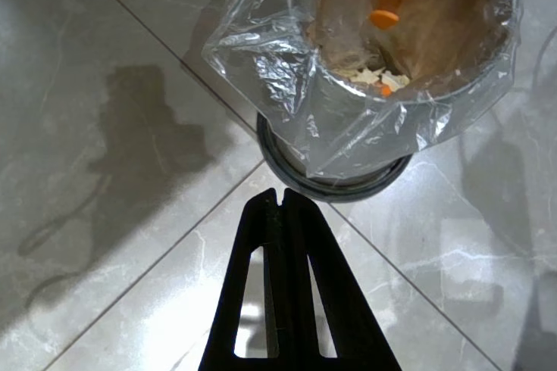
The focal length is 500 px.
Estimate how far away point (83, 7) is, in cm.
75.7
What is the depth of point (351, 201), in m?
0.707
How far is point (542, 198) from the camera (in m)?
0.703
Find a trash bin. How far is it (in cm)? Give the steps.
Location: (359, 127)
Edges: (210, 66), (514, 66)
Size in pixels = 514 - 210 = 304 px
True size ≈ 25.2 cm
Depth = focal length * true size / size in pixels = 500 * 25.2 / 304 = 41.4 cm
